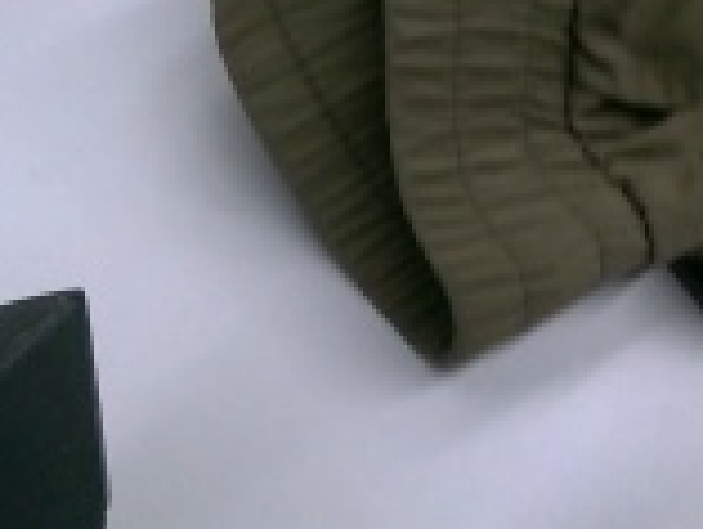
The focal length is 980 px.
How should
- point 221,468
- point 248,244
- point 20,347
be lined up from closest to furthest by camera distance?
point 20,347, point 221,468, point 248,244

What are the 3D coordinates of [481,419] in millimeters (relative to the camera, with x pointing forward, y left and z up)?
(209, -28, -33)

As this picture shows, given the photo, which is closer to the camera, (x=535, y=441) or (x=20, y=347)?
(x=20, y=347)

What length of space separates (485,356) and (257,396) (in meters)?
0.05

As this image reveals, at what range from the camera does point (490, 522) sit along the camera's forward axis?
7.61 inches

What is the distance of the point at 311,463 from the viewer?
20.0cm

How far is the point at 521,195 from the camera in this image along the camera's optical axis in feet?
0.68

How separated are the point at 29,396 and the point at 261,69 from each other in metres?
0.14

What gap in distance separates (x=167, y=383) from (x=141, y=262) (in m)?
0.03

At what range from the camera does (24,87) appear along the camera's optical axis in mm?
265

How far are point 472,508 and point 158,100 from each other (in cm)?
13.8

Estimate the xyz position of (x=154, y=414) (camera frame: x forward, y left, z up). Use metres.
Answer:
(0.205, 0.039, -0.030)

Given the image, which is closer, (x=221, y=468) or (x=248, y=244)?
(x=221, y=468)

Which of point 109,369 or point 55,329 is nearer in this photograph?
point 55,329

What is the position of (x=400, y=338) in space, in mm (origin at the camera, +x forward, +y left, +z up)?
(221, -12, -17)

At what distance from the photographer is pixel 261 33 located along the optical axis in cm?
21.5

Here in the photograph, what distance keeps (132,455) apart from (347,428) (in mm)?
43

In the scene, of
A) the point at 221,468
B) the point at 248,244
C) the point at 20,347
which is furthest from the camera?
the point at 248,244

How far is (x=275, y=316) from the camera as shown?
0.22 metres

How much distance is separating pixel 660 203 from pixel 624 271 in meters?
0.02

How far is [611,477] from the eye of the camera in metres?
0.20

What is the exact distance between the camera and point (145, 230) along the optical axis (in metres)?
0.24

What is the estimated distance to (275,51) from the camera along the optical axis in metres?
0.21
